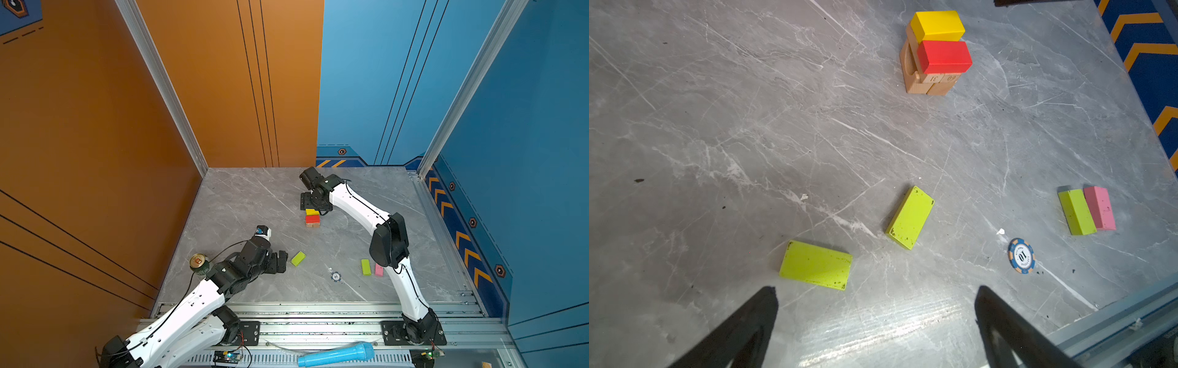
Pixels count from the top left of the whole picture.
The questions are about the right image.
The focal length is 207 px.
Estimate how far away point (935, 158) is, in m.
0.270
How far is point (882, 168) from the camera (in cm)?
24.6
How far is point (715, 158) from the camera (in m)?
0.201
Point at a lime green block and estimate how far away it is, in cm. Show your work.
Location: (816, 264)
Endpoints: (784, 257), (849, 274)
Span in the image = √((849 − 784)² + (274 − 257)²) = 67 px
True span ≈ 6.0 cm
Distance = focal length × true span / span in the image = 207 × 6.0 / 67 = 18.5 cm
